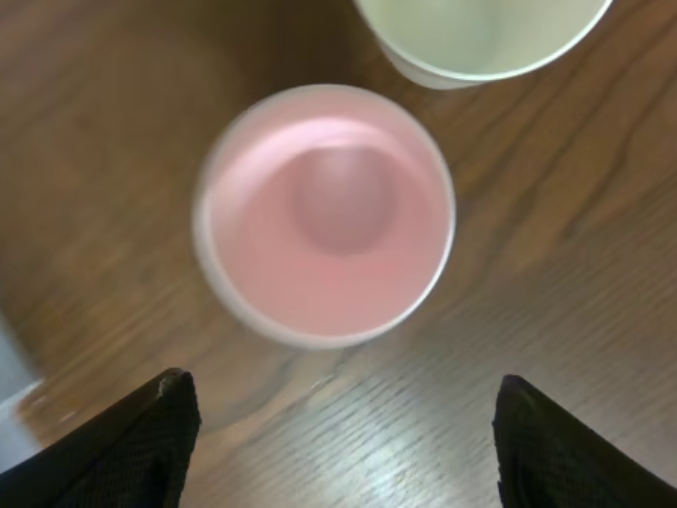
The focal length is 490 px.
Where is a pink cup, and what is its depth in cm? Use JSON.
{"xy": [324, 205], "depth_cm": 22.8}
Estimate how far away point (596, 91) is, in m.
0.213
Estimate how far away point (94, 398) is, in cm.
25.0
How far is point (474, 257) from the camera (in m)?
0.226
